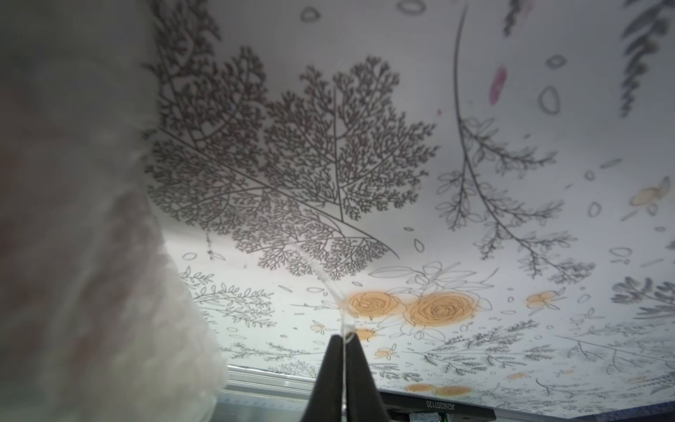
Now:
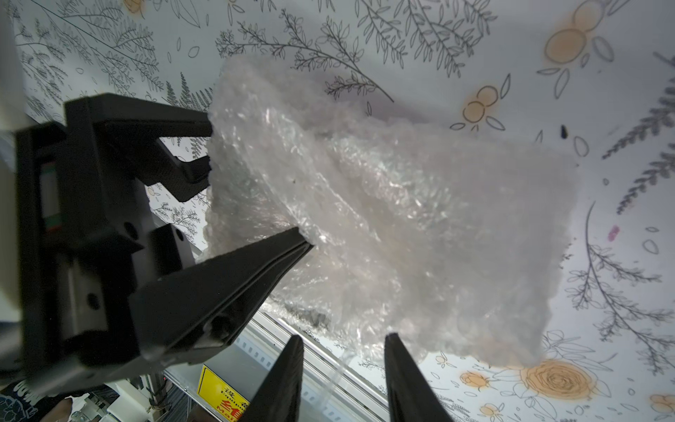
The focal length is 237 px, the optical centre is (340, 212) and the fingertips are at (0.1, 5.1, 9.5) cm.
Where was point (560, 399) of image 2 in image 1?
[446, 324]
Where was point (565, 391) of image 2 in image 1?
[450, 317]
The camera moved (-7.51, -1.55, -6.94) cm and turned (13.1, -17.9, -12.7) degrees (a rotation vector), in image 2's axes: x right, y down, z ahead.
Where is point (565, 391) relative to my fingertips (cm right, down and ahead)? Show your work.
Match in image 1: (450, 317)
Lens distortion: small
Corrected for the turn = (450, 317) rotated by (-13.1, 17.9, 12.7) degrees = (545, 472)
Shift in y = 472 - 391 = 81 px
Pixels from centre = 472 - 212 = 260 px
Depth = (focal length × move down - pixels from centre × move ahead) / shift = (237 × (-1.55) - 260 × (-6.94)) / 81 = (-367.35 - (-1804.4)) / 81 = 1437.05 / 81 = 17.7 cm
Right of the camera ≈ 16.9 cm
Down from the camera ≈ 12.5 cm
Offset = (right, down, depth) - fingertips = (16.9, 12.5, 17.7) - (0.1, 5.1, 9.5) = (16.8, 7.4, 8.2) cm
Between the fingers? no
